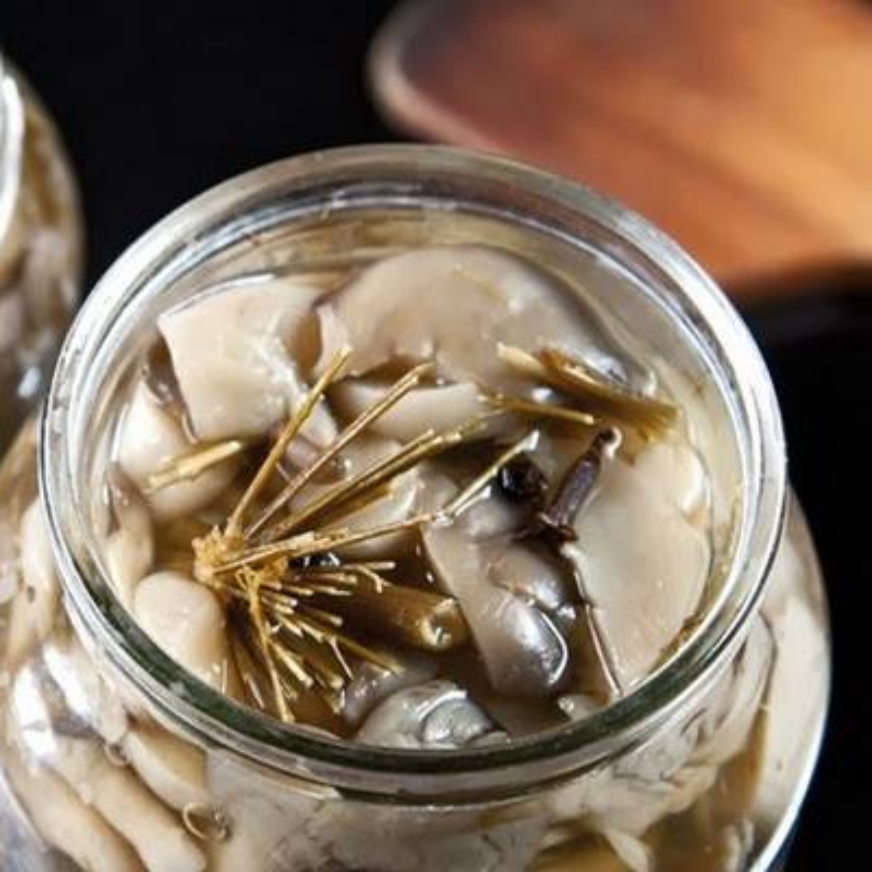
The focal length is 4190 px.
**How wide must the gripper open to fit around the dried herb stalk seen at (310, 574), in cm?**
Just about 3 cm.

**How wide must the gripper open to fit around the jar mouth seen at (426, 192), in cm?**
Just about 8 cm.

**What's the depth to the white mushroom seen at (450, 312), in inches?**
18 in or so.

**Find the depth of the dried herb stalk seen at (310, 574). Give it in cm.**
The dried herb stalk seen at (310, 574) sits about 44 cm away.

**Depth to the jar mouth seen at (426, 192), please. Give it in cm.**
It's 47 cm away.

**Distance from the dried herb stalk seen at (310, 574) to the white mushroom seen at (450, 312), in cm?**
Around 4 cm.

